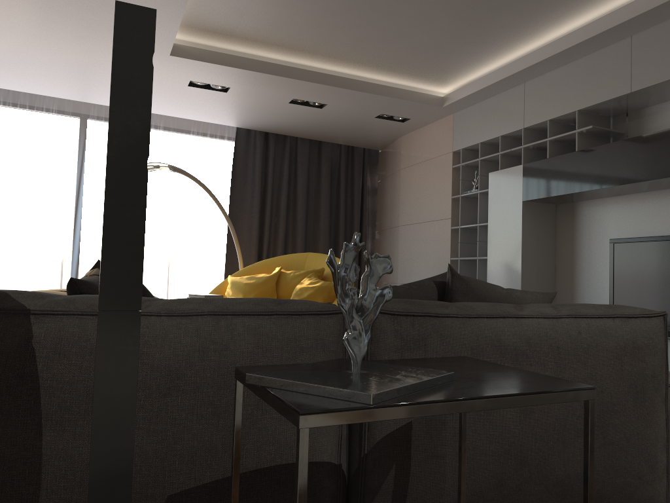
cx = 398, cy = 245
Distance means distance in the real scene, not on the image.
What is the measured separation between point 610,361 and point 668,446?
0.37m

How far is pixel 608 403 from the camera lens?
176 cm

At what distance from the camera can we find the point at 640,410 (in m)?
1.81

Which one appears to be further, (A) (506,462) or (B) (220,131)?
(B) (220,131)

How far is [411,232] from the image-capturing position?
22.0ft

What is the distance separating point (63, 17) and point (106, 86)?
1537 millimetres

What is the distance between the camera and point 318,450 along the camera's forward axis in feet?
4.96

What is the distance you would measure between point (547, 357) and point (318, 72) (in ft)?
13.6

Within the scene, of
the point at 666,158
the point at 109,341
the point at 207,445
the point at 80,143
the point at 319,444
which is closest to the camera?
the point at 109,341

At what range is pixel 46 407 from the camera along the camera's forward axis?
4.29 feet

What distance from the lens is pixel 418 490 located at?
5.15 feet

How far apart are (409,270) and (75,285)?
5.01 metres

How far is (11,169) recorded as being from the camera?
19.9ft

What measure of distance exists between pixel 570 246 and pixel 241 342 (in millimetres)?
3989

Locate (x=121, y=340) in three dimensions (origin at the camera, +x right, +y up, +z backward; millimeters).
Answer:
(-511, -174, -1063)

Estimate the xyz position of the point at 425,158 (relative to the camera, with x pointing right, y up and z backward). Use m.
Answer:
(0.31, 0.99, -6.51)

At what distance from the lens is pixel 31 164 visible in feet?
20.1

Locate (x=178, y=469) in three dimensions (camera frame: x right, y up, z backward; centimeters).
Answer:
(-52, -53, -137)

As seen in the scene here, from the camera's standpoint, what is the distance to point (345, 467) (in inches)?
62.4

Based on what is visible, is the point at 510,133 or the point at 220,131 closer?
the point at 510,133

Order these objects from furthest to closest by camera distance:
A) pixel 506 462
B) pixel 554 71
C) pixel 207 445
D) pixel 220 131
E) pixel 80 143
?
1. pixel 220 131
2. pixel 80 143
3. pixel 554 71
4. pixel 506 462
5. pixel 207 445

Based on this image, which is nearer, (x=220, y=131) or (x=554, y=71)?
(x=554, y=71)

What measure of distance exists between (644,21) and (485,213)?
2.26m
